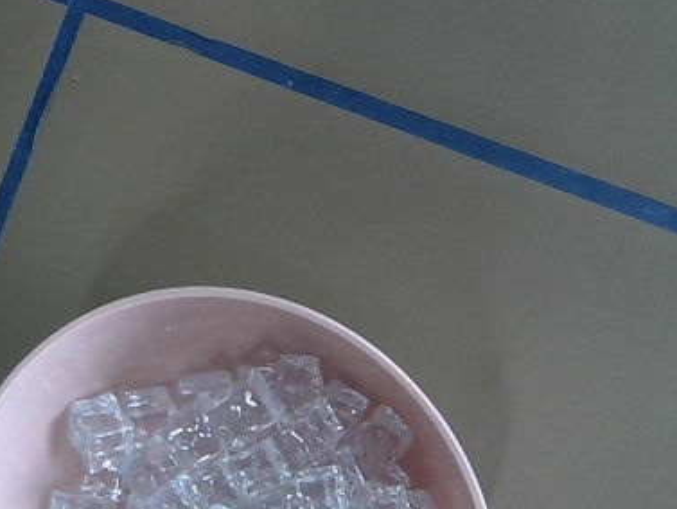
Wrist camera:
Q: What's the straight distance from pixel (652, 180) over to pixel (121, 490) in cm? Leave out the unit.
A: 26.2
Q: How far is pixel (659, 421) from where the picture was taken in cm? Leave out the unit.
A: 36.5
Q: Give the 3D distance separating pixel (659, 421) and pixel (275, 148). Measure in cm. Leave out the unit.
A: 20.4
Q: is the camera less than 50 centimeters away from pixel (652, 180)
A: yes
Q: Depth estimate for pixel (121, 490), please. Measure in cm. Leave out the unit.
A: 35.4
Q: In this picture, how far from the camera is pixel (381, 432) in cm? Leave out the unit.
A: 35.1
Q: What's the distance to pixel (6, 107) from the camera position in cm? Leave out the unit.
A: 39.9
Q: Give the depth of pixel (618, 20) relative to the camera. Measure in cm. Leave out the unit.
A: 36.1
